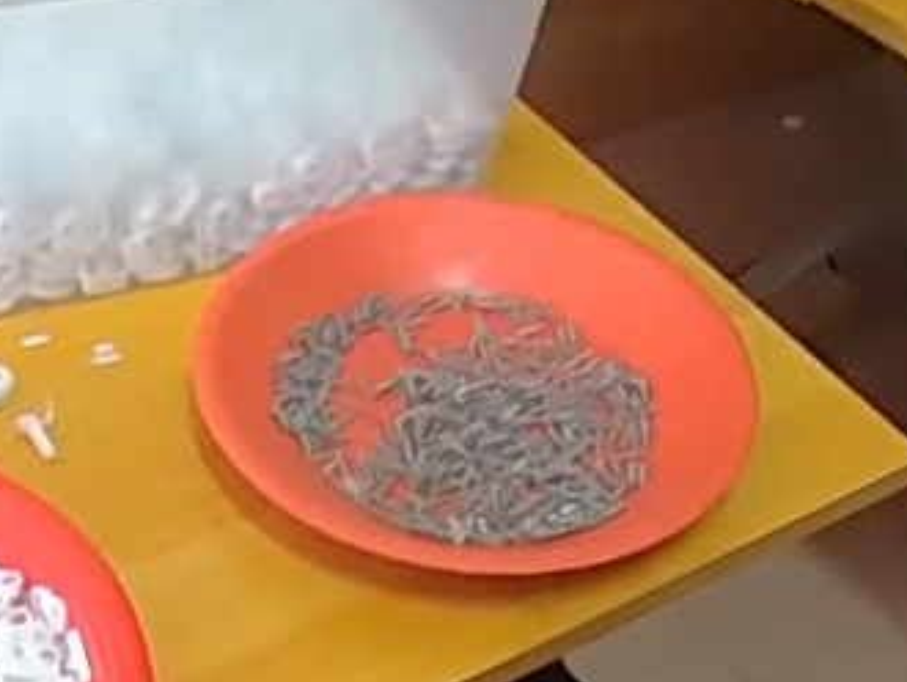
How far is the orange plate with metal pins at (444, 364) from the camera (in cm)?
57.1
